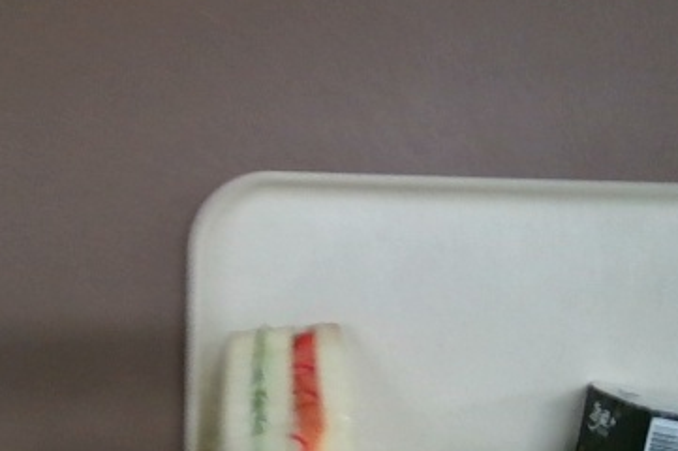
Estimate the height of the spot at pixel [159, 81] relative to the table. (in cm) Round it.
0

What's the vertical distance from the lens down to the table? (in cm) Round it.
32

